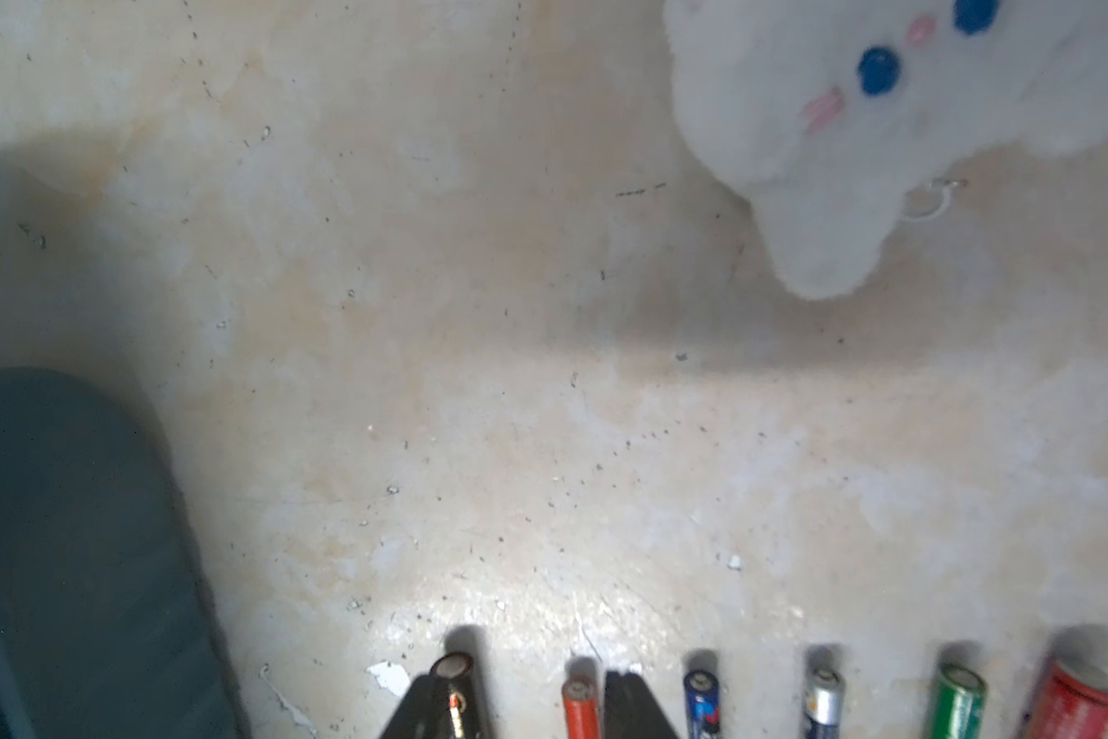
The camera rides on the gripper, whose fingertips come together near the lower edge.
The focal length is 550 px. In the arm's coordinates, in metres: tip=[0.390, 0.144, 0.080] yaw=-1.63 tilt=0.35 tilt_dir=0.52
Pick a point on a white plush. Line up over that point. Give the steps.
White plush: pixel (891, 73)
Where the gripper would land: (563, 542)
Offset right in the picture ≈ 0.055 m
Offset up in the picture ≈ 0.101 m
Picture right, in the arm's axes = (cos(yaw), sin(yaw)) = (cos(-1.63), sin(-1.63)) = (-0.059, -0.998)
Picture up, in the arm's axes = (-sin(yaw), cos(yaw)) = (0.998, -0.059)
Move = offset right * picture right + offset up * picture up = 0.055 * (-0.059, -0.998) + 0.101 * (0.998, -0.059) = (0.098, -0.061) m
Goal = tip + move = (0.390, 0.144) + (0.098, -0.061) = (0.488, 0.083) m
Length of the move = sqrt(0.098^2 + (-0.061)^2) = 0.115 m
Already lined up (within 0.02 m)? 0.115 >= 0.02, so no
